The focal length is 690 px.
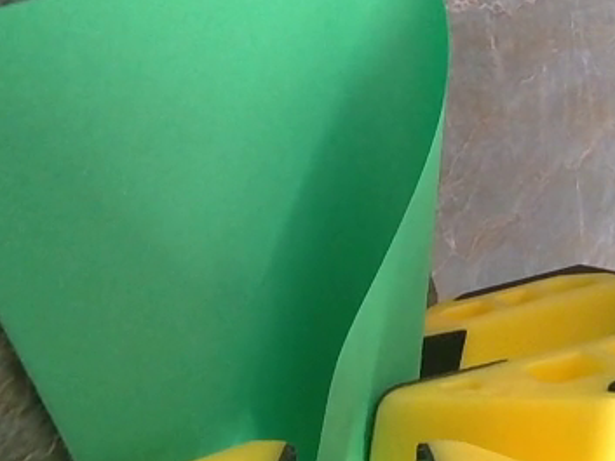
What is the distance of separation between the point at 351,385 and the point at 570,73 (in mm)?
145

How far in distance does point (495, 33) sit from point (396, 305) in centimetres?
8.8

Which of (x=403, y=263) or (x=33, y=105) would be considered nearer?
(x=33, y=105)

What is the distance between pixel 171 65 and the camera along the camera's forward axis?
0.300ft

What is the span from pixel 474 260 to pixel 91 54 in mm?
114

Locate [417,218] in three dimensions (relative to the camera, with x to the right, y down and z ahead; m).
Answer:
(0.018, -0.002, 0.112)

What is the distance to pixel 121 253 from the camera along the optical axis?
8.8 cm

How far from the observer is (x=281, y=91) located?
4.15 inches

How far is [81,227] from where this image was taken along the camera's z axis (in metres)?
0.084

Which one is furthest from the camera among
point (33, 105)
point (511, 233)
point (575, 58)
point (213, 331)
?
point (575, 58)

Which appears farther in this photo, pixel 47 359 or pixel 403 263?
pixel 403 263

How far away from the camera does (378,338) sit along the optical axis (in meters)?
0.106

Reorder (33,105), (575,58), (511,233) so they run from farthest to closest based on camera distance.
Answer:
1. (575,58)
2. (511,233)
3. (33,105)

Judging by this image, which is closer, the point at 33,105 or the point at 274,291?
the point at 33,105

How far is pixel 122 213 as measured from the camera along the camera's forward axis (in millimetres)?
88

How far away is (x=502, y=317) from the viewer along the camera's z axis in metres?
0.134

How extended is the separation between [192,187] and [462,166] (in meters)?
0.084

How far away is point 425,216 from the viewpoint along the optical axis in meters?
0.114

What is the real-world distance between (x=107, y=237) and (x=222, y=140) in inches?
0.86

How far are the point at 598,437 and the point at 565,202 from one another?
0.465 feet

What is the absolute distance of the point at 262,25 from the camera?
10.2 centimetres

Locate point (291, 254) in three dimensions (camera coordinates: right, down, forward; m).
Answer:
(-0.002, 0.004, 0.110)

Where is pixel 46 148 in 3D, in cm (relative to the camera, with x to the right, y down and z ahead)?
(-3.0, -0.9, 8.0)
